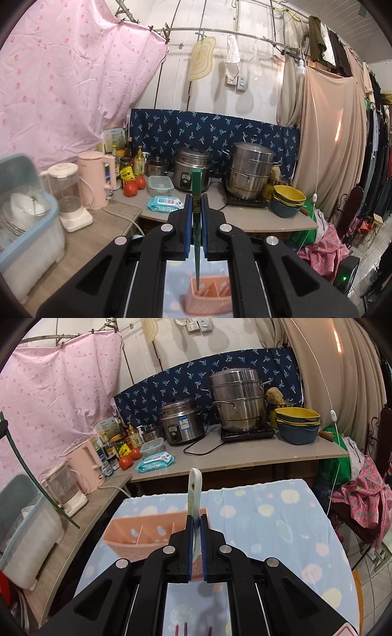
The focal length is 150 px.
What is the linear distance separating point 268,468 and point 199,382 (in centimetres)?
73.9

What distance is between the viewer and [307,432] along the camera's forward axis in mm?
511

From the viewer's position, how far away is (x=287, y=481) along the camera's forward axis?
1.479 feet

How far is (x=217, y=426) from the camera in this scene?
105.3 cm

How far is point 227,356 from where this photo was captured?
29.13 inches

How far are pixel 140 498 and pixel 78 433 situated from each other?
695mm

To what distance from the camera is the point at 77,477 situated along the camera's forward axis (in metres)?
0.587

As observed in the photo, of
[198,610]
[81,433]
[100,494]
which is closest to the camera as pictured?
[198,610]

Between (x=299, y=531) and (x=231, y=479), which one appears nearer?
(x=299, y=531)

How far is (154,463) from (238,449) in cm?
39.6

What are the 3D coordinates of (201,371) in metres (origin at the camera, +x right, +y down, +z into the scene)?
(0.028, -0.758, 0.837)

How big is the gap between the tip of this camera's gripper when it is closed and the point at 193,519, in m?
0.019

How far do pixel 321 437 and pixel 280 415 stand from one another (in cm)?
30.6

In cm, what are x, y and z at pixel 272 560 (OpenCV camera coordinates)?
(3.9, 4.0, 6.3)

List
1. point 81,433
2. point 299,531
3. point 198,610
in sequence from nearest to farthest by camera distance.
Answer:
point 198,610, point 299,531, point 81,433

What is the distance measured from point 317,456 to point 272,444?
22.8 centimetres

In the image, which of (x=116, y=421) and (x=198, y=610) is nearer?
(x=198, y=610)

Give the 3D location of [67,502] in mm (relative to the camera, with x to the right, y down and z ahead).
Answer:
(-604, 91, 511)

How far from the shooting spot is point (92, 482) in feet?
2.108

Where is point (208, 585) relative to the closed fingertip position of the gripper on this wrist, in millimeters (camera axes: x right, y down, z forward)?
(21, 169, 123)

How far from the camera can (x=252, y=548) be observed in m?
0.300

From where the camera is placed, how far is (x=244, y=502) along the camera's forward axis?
16.61 inches

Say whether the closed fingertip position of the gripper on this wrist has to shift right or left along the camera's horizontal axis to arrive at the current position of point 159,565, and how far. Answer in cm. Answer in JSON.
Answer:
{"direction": "left", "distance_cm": 1.9}

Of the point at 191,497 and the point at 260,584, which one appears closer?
the point at 260,584

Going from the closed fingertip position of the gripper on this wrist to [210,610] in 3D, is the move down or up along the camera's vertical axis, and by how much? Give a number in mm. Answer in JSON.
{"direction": "down", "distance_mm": 199}

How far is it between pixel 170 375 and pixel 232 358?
1.483ft

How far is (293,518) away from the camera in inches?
12.87
